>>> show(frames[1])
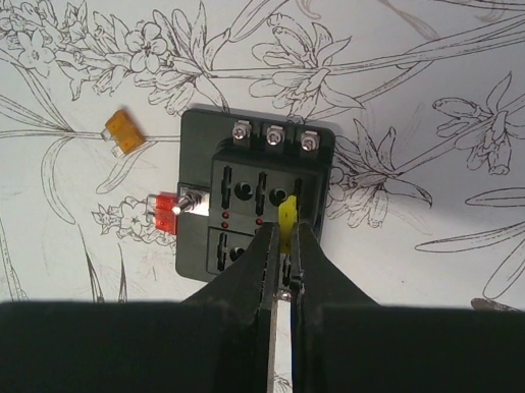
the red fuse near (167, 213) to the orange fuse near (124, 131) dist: 4 cm
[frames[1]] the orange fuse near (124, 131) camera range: 20 cm
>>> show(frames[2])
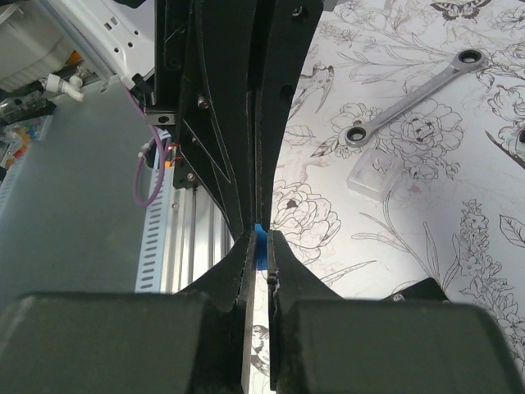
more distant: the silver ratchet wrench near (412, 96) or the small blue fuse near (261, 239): The silver ratchet wrench
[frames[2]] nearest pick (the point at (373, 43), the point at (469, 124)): The point at (469, 124)
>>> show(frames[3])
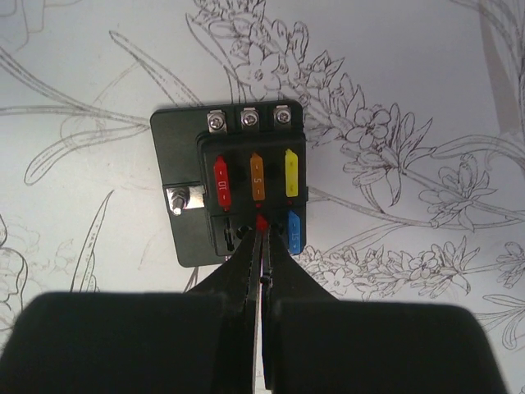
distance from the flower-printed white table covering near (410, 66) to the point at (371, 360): 16 cm
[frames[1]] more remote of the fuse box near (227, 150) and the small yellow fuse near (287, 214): The fuse box
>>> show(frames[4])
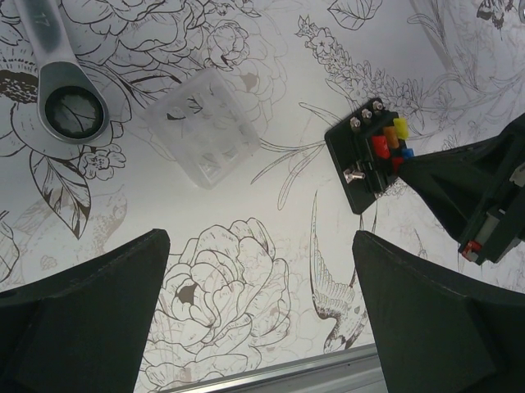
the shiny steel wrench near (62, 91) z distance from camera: 16 cm
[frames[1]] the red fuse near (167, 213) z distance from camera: 20 cm
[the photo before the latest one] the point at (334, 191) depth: 18 cm
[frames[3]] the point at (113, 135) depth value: 15 cm
